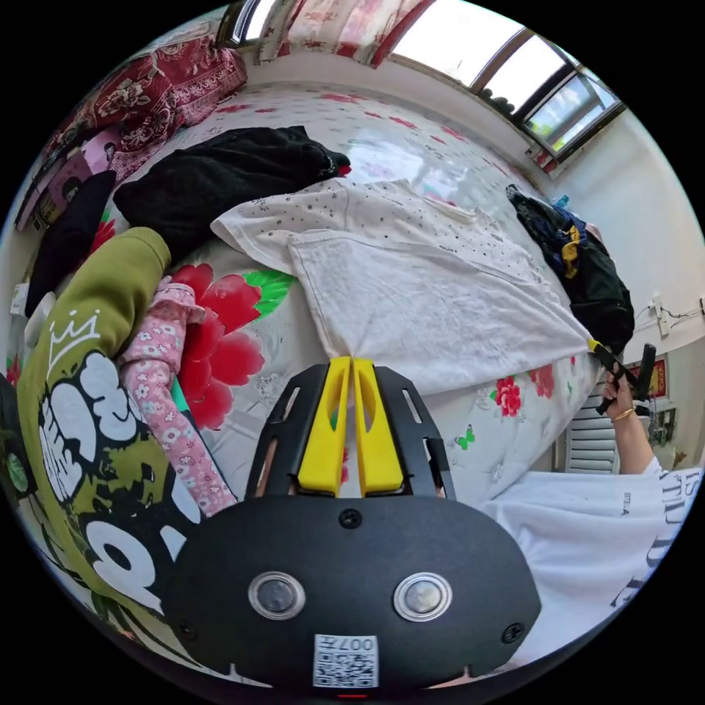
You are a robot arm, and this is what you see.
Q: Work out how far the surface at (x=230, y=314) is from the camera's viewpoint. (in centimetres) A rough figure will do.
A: 25 cm
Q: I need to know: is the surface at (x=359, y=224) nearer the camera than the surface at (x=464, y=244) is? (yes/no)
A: yes
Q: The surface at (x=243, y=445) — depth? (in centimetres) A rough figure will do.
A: 22 cm
